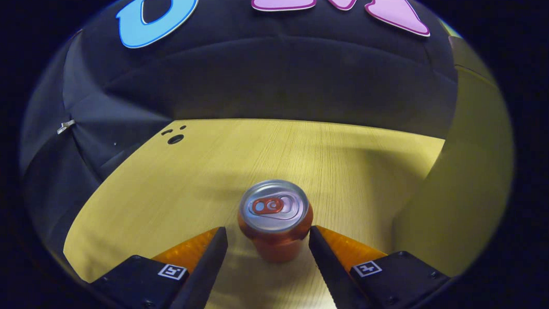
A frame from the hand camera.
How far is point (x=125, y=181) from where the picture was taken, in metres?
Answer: 0.316 m
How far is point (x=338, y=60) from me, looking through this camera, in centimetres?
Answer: 26.0 cm
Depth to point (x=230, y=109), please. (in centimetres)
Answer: 45.0 cm
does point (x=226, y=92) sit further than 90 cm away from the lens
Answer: No
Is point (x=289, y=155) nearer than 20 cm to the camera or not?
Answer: No
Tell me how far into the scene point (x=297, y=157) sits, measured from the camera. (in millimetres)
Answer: 329 mm
